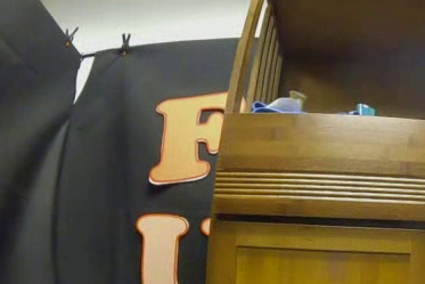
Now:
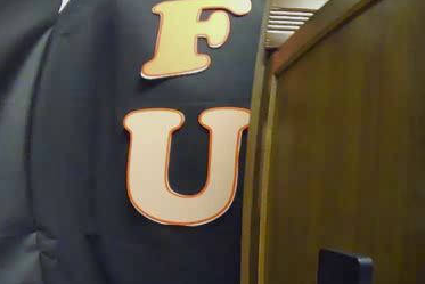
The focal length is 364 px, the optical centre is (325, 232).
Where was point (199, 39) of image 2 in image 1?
[200, 144]
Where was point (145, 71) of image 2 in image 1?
[152, 176]
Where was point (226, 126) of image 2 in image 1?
hidden
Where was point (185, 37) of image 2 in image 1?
[186, 141]
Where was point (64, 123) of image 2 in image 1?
[85, 218]
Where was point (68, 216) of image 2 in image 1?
out of view
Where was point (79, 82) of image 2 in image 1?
[96, 180]
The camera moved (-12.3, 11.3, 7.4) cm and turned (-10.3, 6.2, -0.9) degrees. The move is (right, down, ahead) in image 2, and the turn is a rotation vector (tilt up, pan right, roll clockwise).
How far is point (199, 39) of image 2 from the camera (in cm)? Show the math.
Match in image 1: (200, 144)
Lens distortion: too large to triangulate
Estimated depth ≈ 78.2 cm
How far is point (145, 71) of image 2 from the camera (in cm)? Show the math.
Match in image 1: (152, 176)
Lens distortion: too large to triangulate
Estimated depth ≈ 77.2 cm
